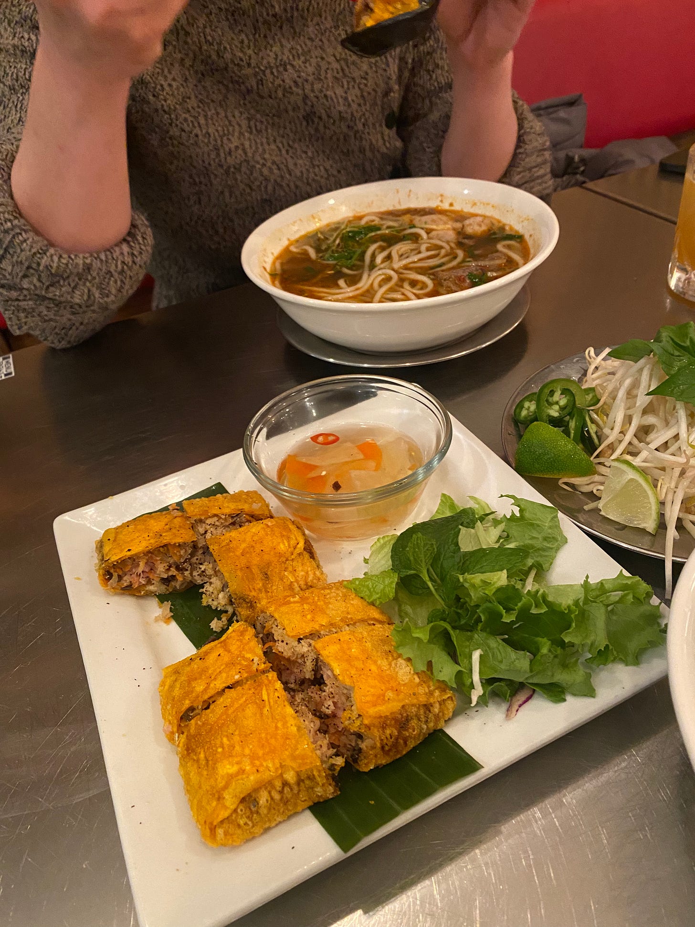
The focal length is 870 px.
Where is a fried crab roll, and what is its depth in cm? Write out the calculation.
Pixel: (241, 740)
Edges: (202, 648), (274, 822)
Span in the image = sqrt((274 - 202)^2 + (822 - 648)^2) = 188 px
Actual span ≈ 7.6 cm
Depth = focal length * actual span / span in the image = 870 * 7.6 / 188 = 35.2 cm
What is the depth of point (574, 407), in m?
0.47
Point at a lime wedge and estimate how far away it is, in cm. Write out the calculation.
Pixel: (551, 454)
Edges: (519, 444), (595, 468)
Span in the image = sqrt((595 - 519)^2 + (468 - 444)^2) = 80 px
Actual span ≈ 4.1 cm
Depth = focal length * actual span / span in the image = 870 * 4.1 / 80 = 44.6 cm
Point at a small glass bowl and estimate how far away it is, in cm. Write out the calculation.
Pixel: (334, 416)
Edges: (246, 463), (449, 437)
Span in the image = sqrt((449 - 246)^2 + (463 - 437)^2) = 205 px
Actual span ≈ 11.7 cm
Depth = focal length * actual span / span in the image = 870 * 11.7 / 205 = 49.7 cm
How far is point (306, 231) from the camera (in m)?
0.65
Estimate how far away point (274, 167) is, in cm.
68.4
